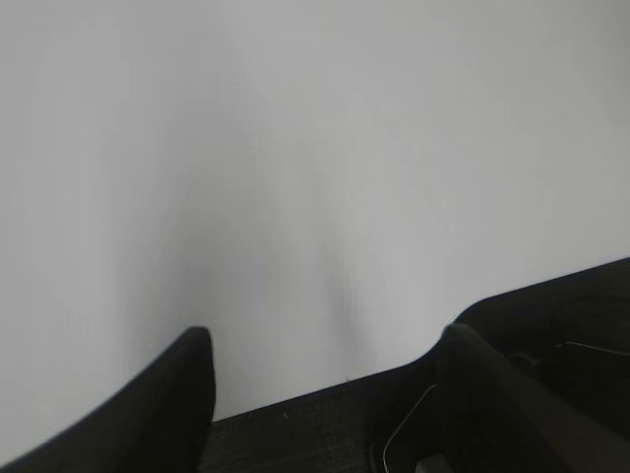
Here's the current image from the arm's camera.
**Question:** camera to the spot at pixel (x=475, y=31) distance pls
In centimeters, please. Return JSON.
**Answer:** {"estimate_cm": 32.6}

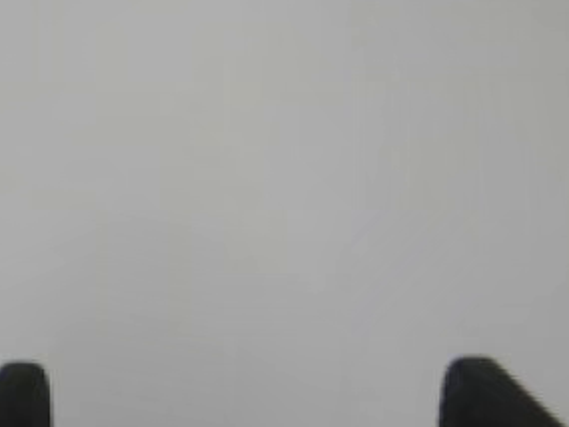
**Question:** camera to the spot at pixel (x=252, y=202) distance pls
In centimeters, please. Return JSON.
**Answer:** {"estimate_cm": 47.1}

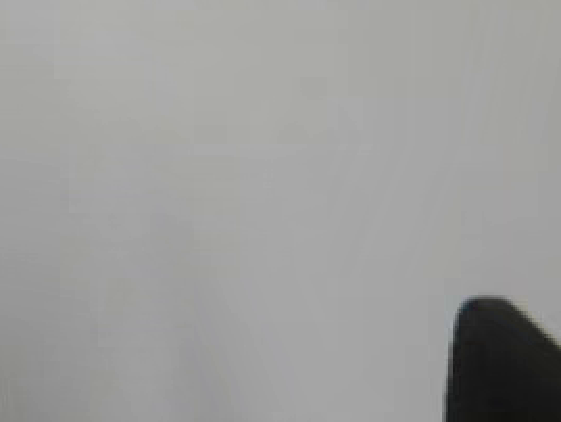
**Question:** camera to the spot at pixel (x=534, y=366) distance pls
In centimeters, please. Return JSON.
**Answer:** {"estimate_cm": 10.5}

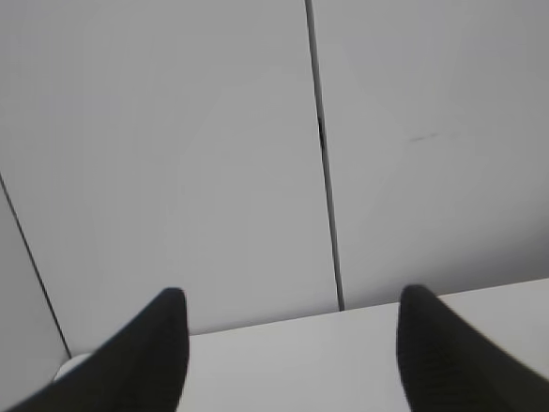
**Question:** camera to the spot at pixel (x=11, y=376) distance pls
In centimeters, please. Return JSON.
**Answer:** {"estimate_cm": 53.8}

